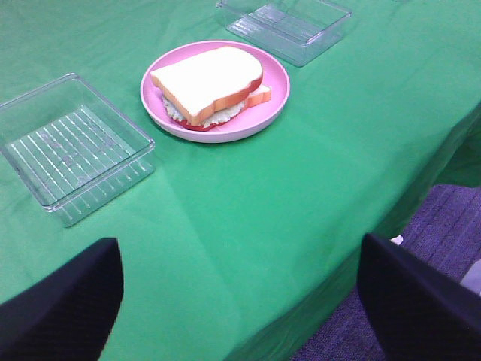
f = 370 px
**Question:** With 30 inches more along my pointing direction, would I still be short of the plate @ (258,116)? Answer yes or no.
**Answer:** No.

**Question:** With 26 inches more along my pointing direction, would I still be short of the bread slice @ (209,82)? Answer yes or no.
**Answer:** No.

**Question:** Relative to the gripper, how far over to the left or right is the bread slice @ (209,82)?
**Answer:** Left: 1.3 inches.

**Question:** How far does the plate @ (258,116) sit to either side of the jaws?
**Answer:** Right: 1.3 inches.

